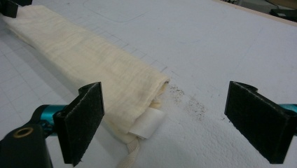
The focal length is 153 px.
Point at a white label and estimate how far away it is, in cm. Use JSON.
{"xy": [147, 124], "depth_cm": 15.1}
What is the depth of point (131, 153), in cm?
13.9
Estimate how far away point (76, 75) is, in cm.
17.4
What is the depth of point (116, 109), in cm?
14.7
